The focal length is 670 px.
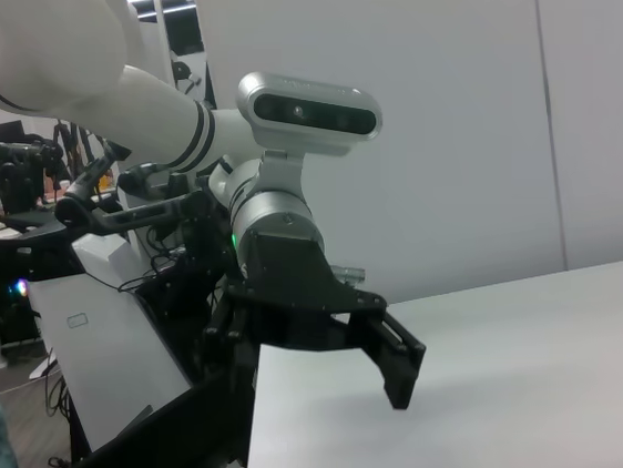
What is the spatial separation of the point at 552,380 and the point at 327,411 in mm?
174

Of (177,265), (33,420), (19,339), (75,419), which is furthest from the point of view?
(19,339)

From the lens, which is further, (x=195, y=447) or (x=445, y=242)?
(x=445, y=242)

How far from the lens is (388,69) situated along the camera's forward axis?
807 millimetres

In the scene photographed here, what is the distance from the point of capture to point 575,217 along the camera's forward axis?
848mm

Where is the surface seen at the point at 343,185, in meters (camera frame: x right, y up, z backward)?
(0.039, 0.059, -0.822)

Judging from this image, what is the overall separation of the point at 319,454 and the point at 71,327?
1.410m

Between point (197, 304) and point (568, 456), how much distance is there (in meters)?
1.384

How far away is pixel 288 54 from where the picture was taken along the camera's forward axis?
0.796 m

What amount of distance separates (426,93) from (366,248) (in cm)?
20.1

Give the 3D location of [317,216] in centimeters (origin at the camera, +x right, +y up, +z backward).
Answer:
(0.7, 2.1, -82.3)

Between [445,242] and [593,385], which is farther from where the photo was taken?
[445,242]

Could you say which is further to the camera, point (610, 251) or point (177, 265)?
point (177, 265)

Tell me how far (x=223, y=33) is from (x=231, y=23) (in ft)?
0.047

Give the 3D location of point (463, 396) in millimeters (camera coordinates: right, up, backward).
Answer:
(117, -125, -517)

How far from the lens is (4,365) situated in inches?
136.16

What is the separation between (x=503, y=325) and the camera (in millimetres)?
655

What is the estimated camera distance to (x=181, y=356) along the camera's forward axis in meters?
1.747

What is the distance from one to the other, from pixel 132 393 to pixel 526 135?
1313mm

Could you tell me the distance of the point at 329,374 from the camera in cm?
61.1

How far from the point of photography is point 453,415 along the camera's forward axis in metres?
0.488

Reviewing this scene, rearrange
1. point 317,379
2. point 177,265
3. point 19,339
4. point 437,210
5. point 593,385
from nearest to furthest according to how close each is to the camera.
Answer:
point 593,385
point 317,379
point 437,210
point 177,265
point 19,339

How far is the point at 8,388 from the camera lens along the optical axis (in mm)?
3083
